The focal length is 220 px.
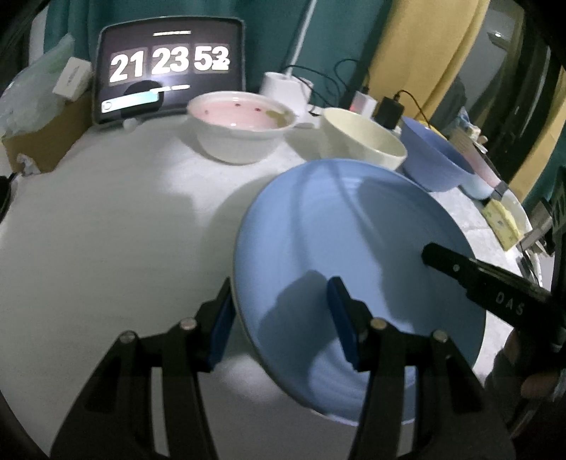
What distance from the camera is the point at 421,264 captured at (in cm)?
15.5

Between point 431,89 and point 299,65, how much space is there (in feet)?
1.090

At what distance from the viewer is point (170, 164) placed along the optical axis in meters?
0.206

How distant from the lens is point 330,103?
0.418 meters

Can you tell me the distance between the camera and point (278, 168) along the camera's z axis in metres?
0.243

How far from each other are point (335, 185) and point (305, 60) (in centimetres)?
32.5

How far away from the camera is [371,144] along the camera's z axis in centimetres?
28.4

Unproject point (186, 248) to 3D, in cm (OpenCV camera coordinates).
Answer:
(-7.1, 1.4, 15.3)

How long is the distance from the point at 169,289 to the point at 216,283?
3.4 centimetres

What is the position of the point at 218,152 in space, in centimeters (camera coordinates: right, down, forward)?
(-6.4, -7.8, 20.4)

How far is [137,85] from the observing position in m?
0.210

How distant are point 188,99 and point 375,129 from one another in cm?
28.3

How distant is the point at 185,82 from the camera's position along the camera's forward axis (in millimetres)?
251

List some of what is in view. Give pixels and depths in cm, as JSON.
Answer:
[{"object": "plate", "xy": [354, 254], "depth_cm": 15.3}]

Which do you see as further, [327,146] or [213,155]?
[327,146]

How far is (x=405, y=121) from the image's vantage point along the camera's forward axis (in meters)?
0.304

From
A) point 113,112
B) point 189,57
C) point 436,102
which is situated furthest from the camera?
point 436,102
